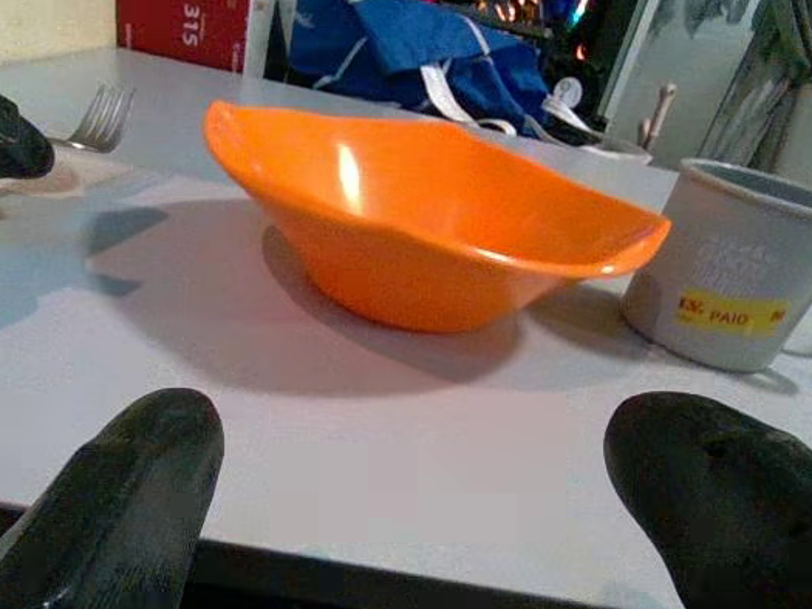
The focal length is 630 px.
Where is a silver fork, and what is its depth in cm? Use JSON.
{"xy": [98, 133], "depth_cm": 32.7}
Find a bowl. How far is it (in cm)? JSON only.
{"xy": [514, 234], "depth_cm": 31.6}
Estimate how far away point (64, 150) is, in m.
0.38
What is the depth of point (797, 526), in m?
0.06
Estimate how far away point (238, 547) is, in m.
0.15
